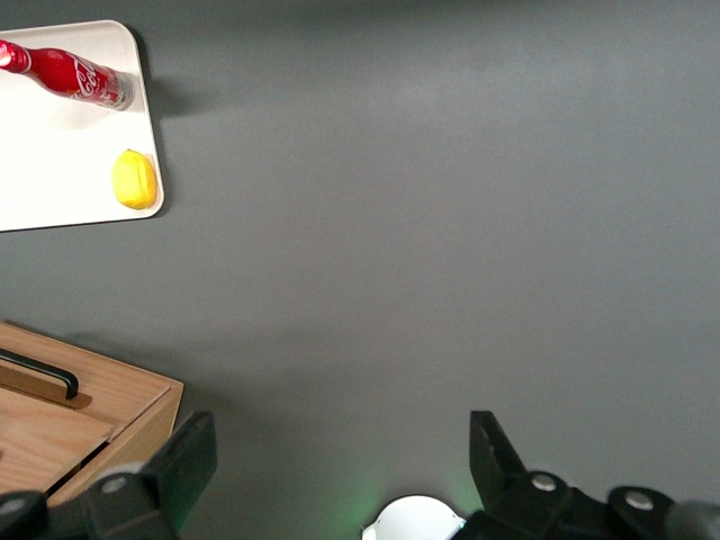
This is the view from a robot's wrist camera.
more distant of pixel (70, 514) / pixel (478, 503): Pixel (478, 503).
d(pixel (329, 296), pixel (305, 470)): 30.9 centimeters.
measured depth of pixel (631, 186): 61.9 centimeters.
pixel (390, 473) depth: 72.5 centimeters.
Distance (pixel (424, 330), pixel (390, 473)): 25.9 centimeters.
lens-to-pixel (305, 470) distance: 72.8 centimeters.
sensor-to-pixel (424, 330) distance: 67.1 centimeters.
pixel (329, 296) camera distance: 66.2 centimeters.
